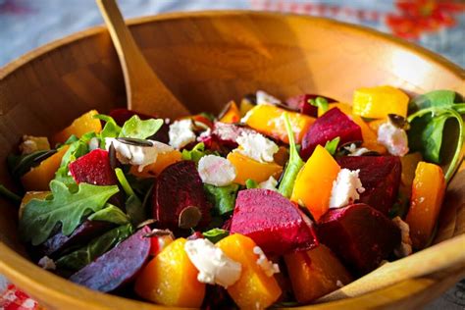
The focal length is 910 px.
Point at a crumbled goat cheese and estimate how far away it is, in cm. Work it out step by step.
Pixel: (137, 152)
Edge pixels: (105, 147), (172, 150)
Span in the image = √((172 − 105)² + (150 − 147)²) = 67 px
Actual span ≈ 3.4 cm
Distance = focal length × actual span / span in the image = 910 × 3.4 / 67 = 46.2 cm
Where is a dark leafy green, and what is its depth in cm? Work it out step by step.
Pixel: (62, 210)
Edge pixels: (20, 230), (116, 185)
Span in the image = √((116 − 20)² + (230 − 185)²) = 106 px
Actual span ≈ 5.2 cm
Distance = focal length × actual span / span in the image = 910 × 5.2 / 106 = 44.6 cm
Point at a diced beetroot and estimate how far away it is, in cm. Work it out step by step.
Pixel: (272, 222)
Edge pixels: (235, 201), (315, 245)
Span in the image = √((315 − 235)² + (245 − 201)²) = 91 px
Actual span ≈ 4.3 cm
Distance = focal length × actual span / span in the image = 910 × 4.3 / 91 = 43.0 cm
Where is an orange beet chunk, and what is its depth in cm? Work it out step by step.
Pixel: (425, 202)
Edge pixels: (418, 248), (432, 164)
Span in the image = √((432 − 418)² + (248 − 164)²) = 85 px
Actual span ≈ 4.5 cm
Distance = focal length × actual span / span in the image = 910 × 4.5 / 85 = 48.2 cm
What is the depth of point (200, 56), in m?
0.600
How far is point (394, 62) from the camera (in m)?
0.565
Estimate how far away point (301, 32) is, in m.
0.598
